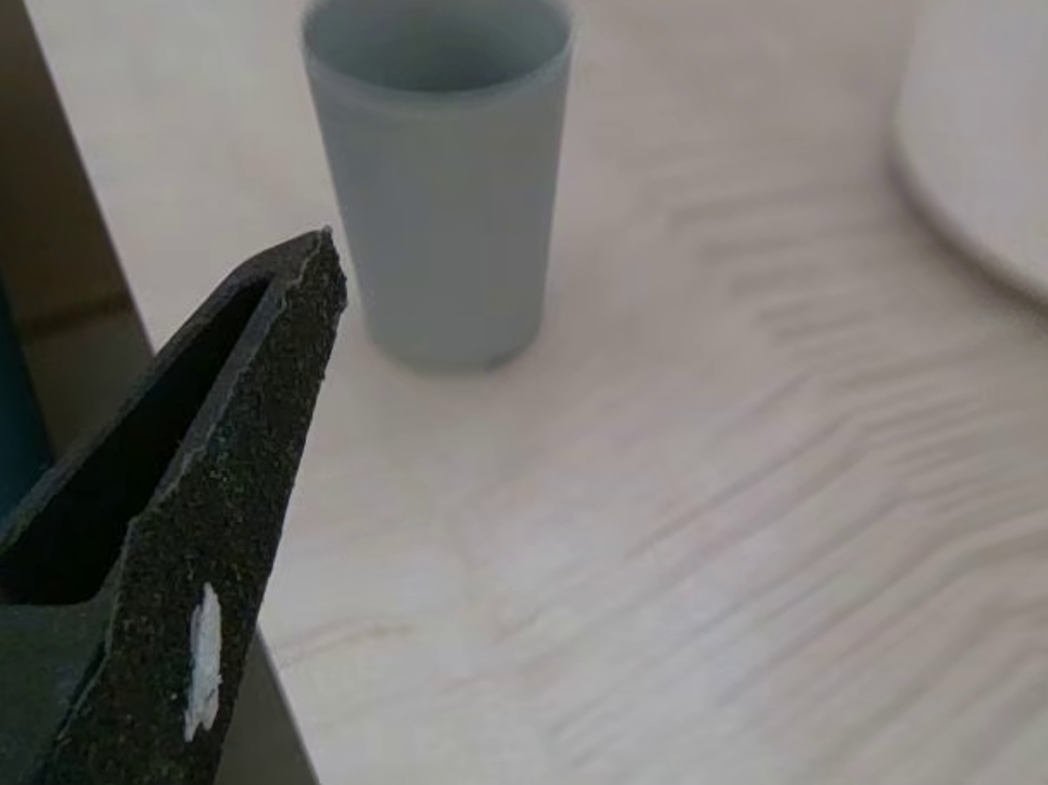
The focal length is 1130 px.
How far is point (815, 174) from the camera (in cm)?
45.8
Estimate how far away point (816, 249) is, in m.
0.42
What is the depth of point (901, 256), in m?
0.42
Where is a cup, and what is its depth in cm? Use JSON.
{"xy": [437, 157], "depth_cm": 29.6}
